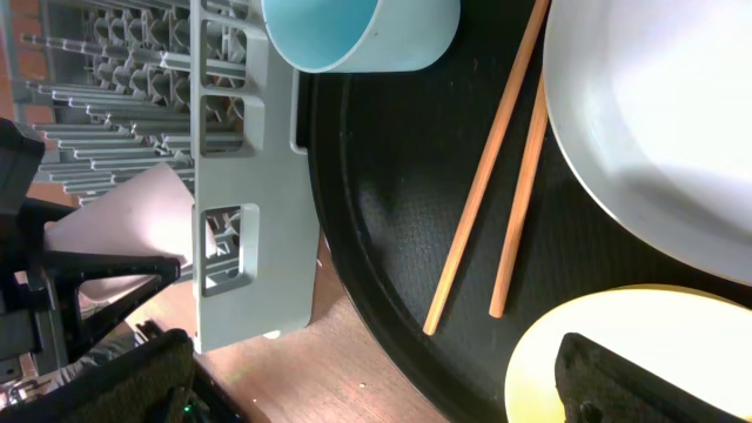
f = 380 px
Work out the vector from the gripper's fingertips to the light-blue cup, giving x, y, z in inches along the camera axes x right, y down, z forward. Answer: (-0.7, -4.9, 3.9)
